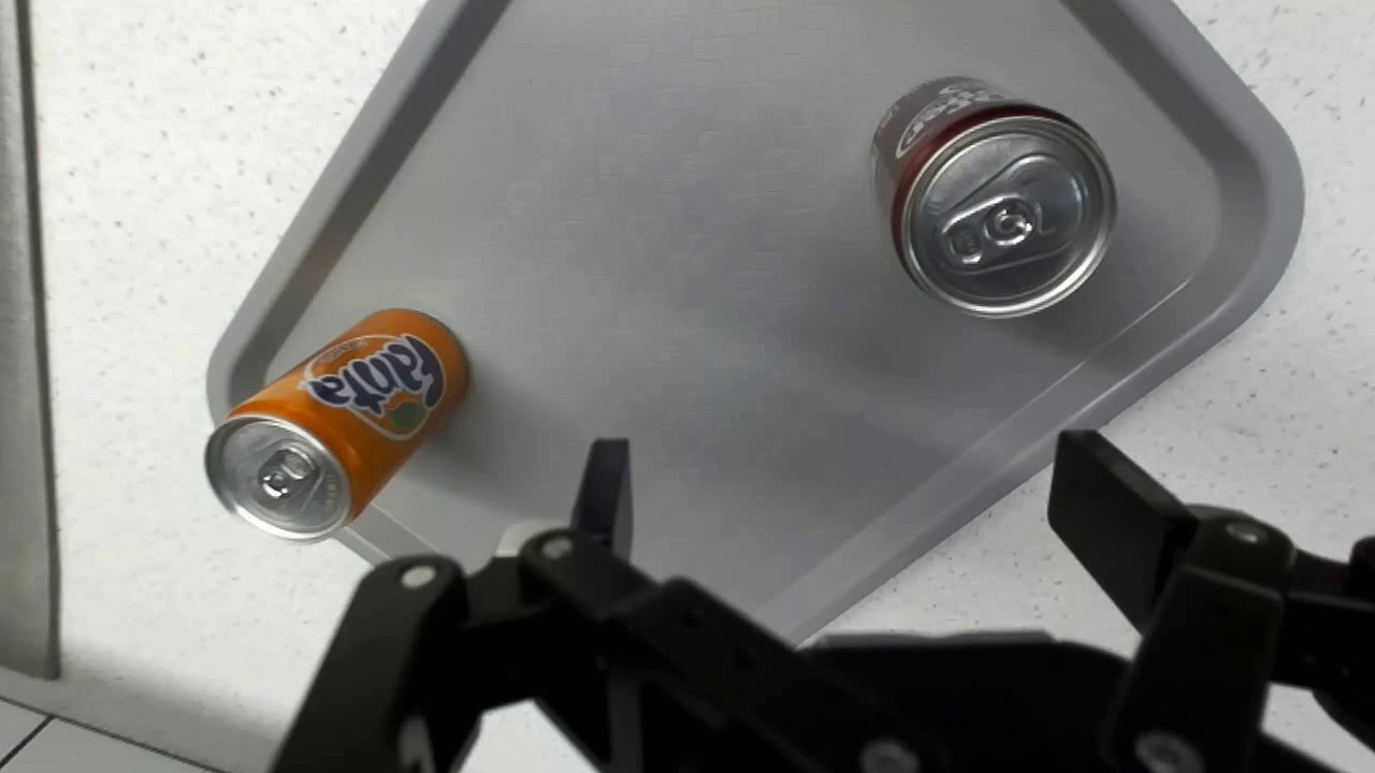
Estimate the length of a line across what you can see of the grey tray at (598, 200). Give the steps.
Physical span ≈ 43.5 cm
Edges: (234, 319), (1243, 319)
Apparent span = 1243 - 234 = 1009 px
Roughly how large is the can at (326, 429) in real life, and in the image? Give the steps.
Physical span ≈ 11.7 cm
Edges: (241, 515), (436, 321)
Apparent span = √((436 - 241)² + (515 - 321)²) = 275 px
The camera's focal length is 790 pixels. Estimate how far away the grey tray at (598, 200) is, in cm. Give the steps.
Distance from the camera = focal length · physical span / apparent span = 790 · 43.5 / 1009 = 34.1 cm
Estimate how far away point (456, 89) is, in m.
0.33
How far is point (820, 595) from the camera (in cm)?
39.4
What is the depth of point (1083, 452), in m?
0.15
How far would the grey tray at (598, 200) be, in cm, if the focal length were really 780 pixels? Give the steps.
Distance from the camera = focal length · physical span / apparent span = 780 · 43.5 / 1009 = 33.6 cm
